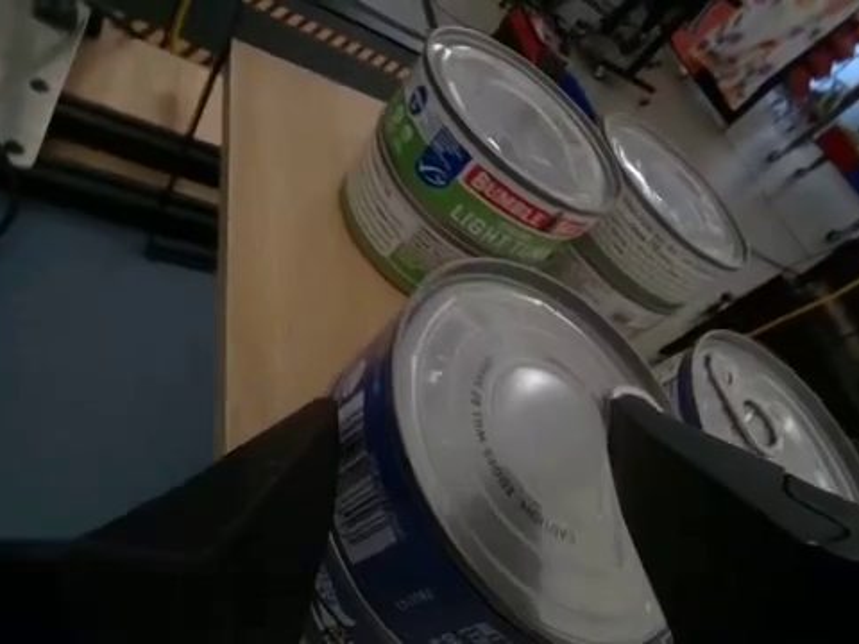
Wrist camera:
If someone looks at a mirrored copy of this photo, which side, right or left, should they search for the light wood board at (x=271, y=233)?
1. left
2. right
2
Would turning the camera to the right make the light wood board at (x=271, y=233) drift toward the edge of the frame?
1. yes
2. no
1
